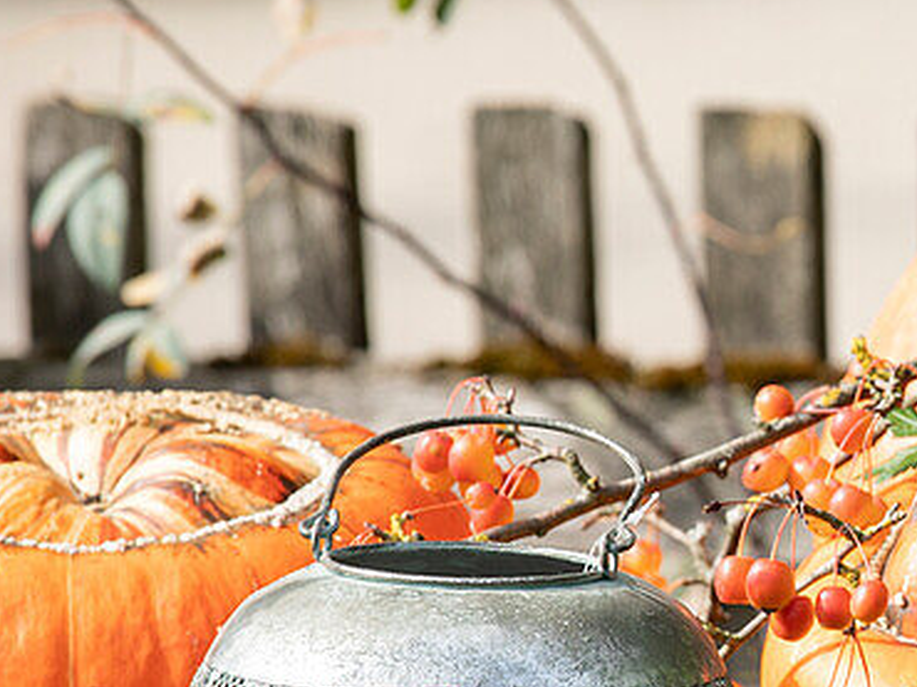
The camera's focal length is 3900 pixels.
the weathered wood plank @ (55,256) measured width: 0.06 m
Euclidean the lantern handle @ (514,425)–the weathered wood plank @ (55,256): 0.85 m
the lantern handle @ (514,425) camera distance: 1.30 m
